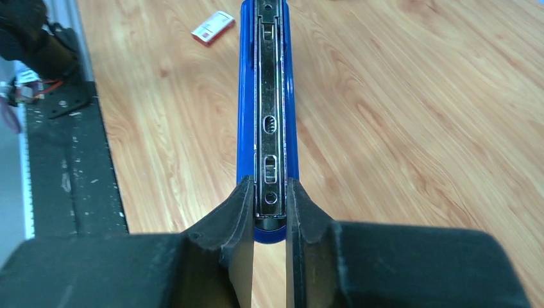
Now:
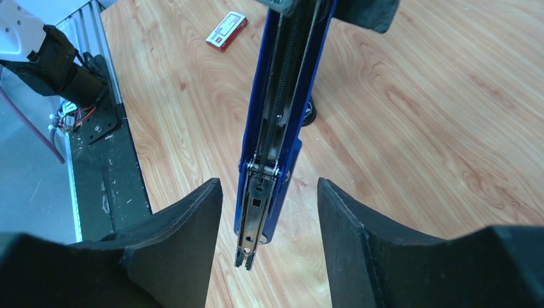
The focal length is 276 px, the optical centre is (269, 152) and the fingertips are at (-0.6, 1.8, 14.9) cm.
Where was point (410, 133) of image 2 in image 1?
[373, 140]
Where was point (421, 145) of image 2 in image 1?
[382, 152]
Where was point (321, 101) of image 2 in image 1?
[299, 105]
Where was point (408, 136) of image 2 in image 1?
[372, 143]
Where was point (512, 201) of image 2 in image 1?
[447, 201]
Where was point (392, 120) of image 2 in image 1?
[359, 128]
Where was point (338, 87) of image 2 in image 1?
[314, 94]
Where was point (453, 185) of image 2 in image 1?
[405, 186]
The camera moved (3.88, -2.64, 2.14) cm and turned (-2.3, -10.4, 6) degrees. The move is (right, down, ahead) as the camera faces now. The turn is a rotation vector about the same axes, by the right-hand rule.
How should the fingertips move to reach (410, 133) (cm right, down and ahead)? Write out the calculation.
In image 1: (373, 140)
Lens distortion: small
With the camera's turn undone = (373, 140) rotated by (2.3, 10.4, -6) degrees = (433, 113)
Shift in x = 433 - 410 = 23 px
Pixels from centre = 433 - 269 = 164 px
Depth = (focal length * move right - pixels from centre * move ahead) / shift = (276 * 3.88 - 164 * 2.14) / 23 = (1070.88 - 350.96) / 23 = 719.92 / 23 = 31.3 cm
Right of the camera = (x - centre x) * depth / focal length = (410 - 269) * 31.3 / 276 = 16.0 cm
Down from the camera = (y - centre y) * depth / focal length = (133 - 152) * 31.3 / 276 = -2.2 cm
From the fingertips = (right, down, depth) - fingertips = (16.0, -2.2, 31.3) - (-0.6, 1.8, 14.9) = (16.6, -4.0, 16.4) cm
Would closing now pinch that exact spot? no
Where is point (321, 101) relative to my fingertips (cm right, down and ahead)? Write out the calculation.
In image 1: (299, 105)
Lens distortion: small
With the camera's turn undone = (299, 105) rotated by (2.3, 10.4, -6) degrees = (346, 86)
Shift in x = 346 - 321 = 25 px
Pixels from centre = 346 - 269 = 77 px
Depth = (focal length * move right - pixels from centre * move ahead) / shift = (276 * 3.88 - 77 * 2.14) / 25 = (1070.88 - 164.78) / 25 = 906.1 / 25 = 36.2 cm
Right of the camera = (x - centre x) * depth / focal length = (321 - 269) * 36.2 / 276 = 6.8 cm
Down from the camera = (y - centre y) * depth / focal length = (101 - 152) * 36.2 / 276 = -6.7 cm
From the fingertips = (right, down, depth) - fingertips = (6.8, -6.7, 36.2) - (-0.6, 1.8, 14.9) = (7.4, -8.5, 21.3) cm
Would closing now pinch that exact spot? no
